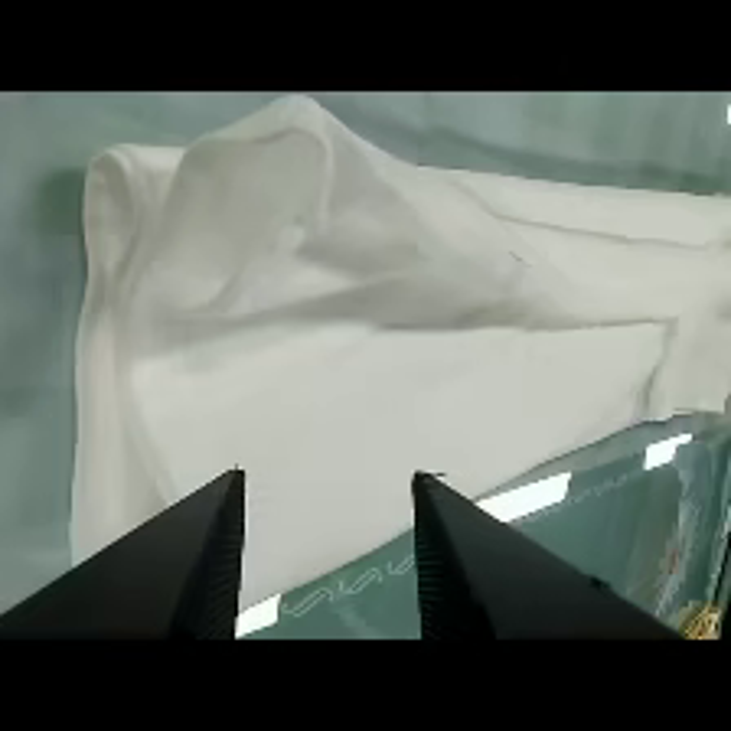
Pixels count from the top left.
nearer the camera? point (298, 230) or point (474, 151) point (298, 230)
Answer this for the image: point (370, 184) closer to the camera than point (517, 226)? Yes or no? yes
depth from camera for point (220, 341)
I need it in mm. 249 millimeters
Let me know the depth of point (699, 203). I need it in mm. 558 millimeters
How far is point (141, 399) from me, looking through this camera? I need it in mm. 231 millimeters
